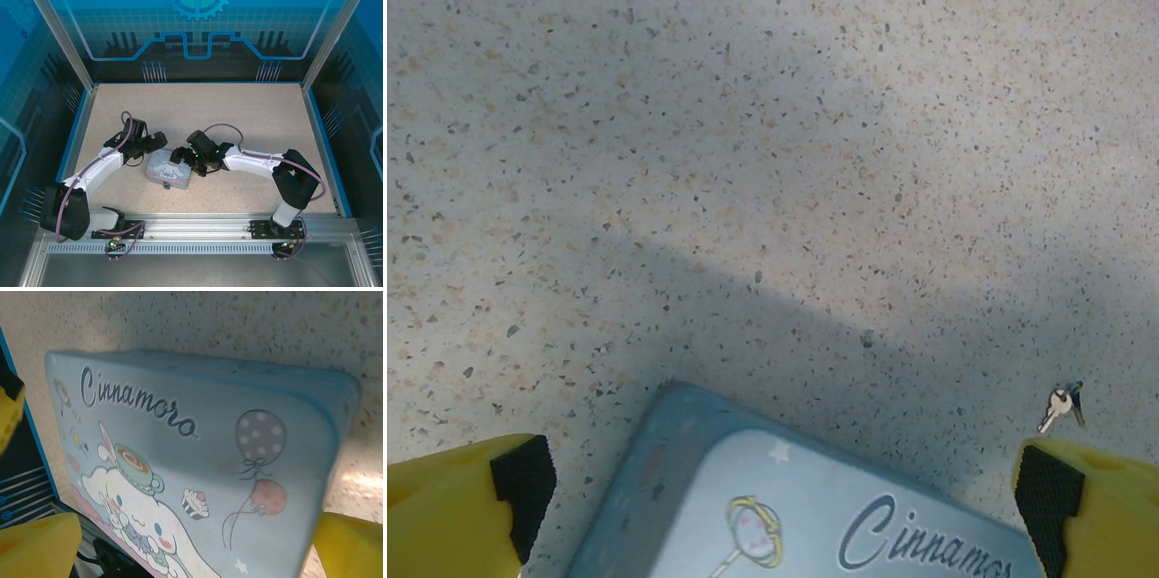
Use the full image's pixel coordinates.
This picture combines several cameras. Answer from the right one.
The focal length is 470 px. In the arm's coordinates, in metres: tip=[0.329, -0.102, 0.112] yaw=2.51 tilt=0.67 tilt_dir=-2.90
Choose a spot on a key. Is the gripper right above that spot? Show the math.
Key: at (1058, 407)
Going straight down, the gripper lands at: (733, 429)
Gap right in the image ≈ 0.239 m
Gap up in the image ≈ -0.034 m (measured parallel to the ground, though from here the point appears above the landing spot)
Image right, in the arm's axes = (cos(yaw), sin(yaw)) = (cos(2.51), sin(2.51)) = (-0.807, 0.590)
Image up, in the arm's axes = (-sin(yaw), cos(yaw)) = (-0.590, -0.807)
Move = gap right * image right + gap up * image up = 0.239 * (-0.807, 0.590) + (-0.034) * (-0.590, -0.807) = (-0.173, 0.168) m
Target = tip + move = (0.329, -0.102) + (-0.173, 0.168) = (0.156, 0.066) m
Distance to move = sqrt((-0.173)^2 + 0.168^2) = 0.241 m
Lined up (within 0.02 m)? 0.241 >= 0.02, so no
